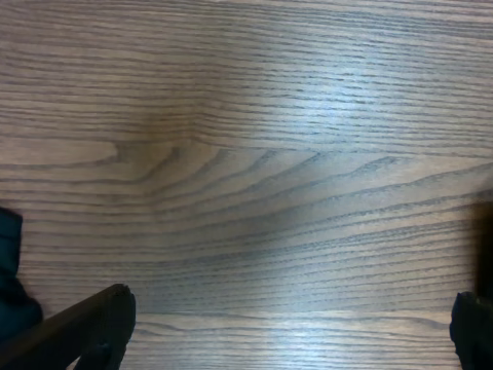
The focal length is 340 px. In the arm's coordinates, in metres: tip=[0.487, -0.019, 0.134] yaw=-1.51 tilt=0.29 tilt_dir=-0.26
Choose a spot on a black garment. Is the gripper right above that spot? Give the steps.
Black garment: at (2, 312)
Where the gripper would land: (274, 199)
Gap right in the image ≈ -0.179 m
Gap up in the image ≈ -0.073 m
Image right, in the arm's axes = (cos(yaw), sin(yaw)) = (cos(-1.51), sin(-1.51)) = (0.061, -0.998)
Image up, in the arm's axes = (-sin(yaw), cos(yaw)) = (0.998, 0.061)
Move = gap right × image right + gap up × image up = -0.179 × (0.061, -0.998) + (-0.073) × (0.998, 0.061) = (-0.084, 0.174) m
New position = tip + move = (0.487, -0.019) + (-0.084, 0.174) = (0.403, 0.155) m
Length of the move = √((-0.084)² + 0.174²) = 0.193 m
Lined up (within 0.02 m)? 0.193 ≥ 0.02, so no
